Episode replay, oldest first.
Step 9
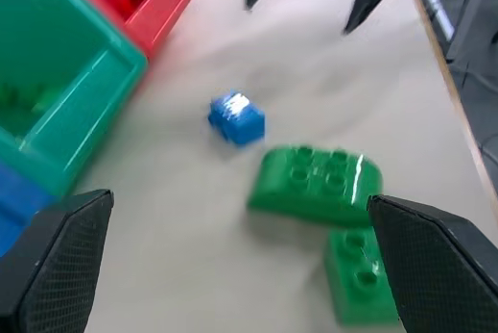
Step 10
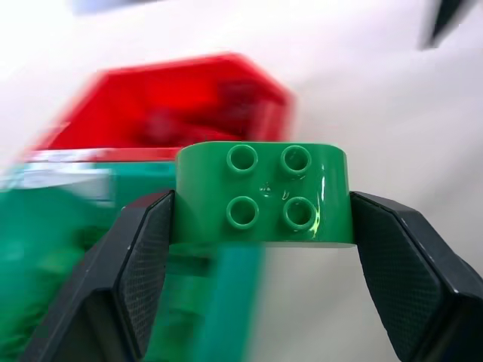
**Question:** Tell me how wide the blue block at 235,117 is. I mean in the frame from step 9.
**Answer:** 1.5 in.

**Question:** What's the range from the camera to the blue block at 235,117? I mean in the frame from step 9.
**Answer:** 8.9 in.

